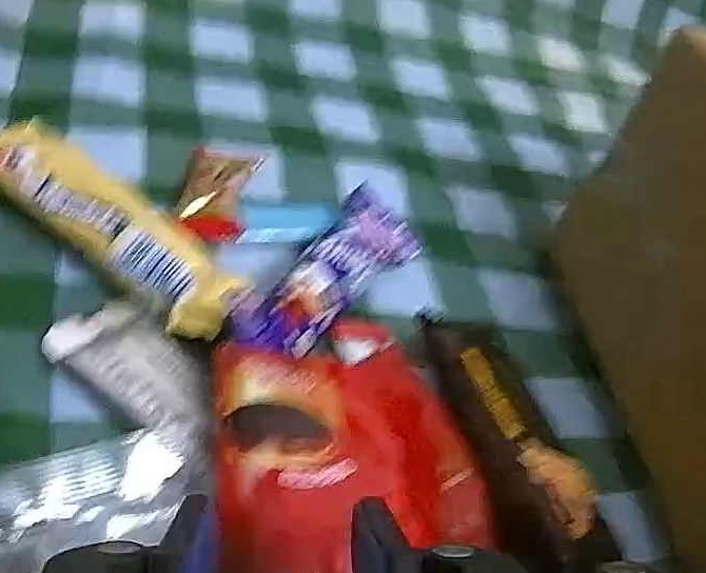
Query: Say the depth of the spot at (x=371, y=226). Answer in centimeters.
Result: about 31.5 cm
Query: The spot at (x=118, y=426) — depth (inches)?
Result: about 9.0 in
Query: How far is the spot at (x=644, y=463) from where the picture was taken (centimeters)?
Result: about 30.5 cm
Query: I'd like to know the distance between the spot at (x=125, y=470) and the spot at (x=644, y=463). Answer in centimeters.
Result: about 20.9 cm
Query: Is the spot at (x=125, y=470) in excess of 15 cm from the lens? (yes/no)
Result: yes
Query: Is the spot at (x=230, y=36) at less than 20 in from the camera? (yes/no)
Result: yes
